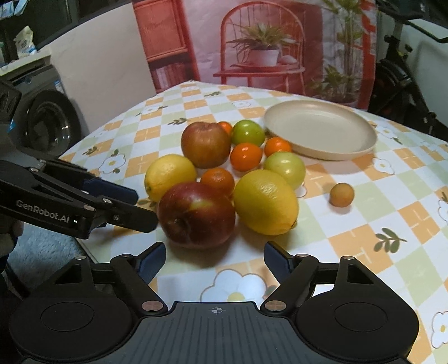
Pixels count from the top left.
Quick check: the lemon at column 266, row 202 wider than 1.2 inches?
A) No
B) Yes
B
